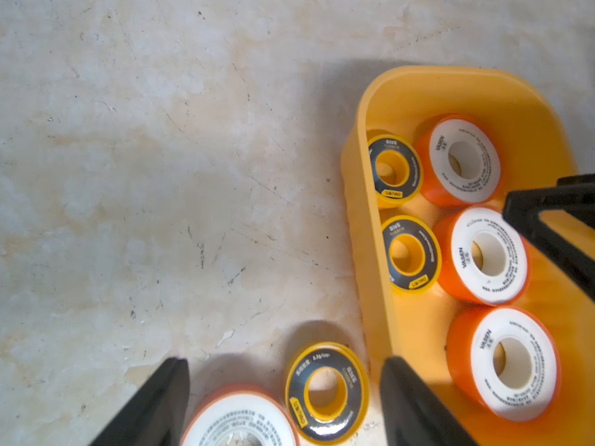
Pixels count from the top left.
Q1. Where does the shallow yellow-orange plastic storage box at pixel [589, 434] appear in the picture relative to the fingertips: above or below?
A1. below

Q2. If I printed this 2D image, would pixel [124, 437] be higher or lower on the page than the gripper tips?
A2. lower

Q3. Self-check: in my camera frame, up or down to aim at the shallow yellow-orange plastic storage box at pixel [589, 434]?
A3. down

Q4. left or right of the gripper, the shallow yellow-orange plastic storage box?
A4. right

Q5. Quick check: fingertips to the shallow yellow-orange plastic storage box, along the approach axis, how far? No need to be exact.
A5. 4 cm

